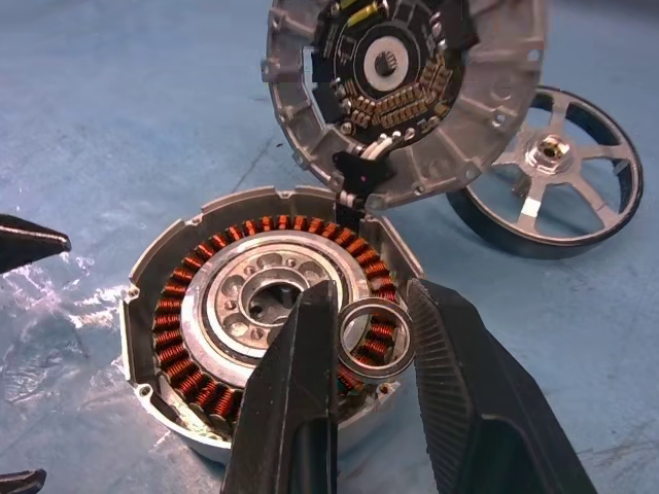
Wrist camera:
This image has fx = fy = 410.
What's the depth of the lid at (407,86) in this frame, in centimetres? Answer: ~13.0 centimetres
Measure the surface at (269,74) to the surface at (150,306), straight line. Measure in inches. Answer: ~3.7 inches
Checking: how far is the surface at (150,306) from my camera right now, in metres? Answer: ~0.133 metres
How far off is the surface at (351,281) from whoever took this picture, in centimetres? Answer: ~13.3 centimetres
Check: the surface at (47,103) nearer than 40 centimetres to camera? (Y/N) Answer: Y
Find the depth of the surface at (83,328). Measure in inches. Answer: ~6.1 inches
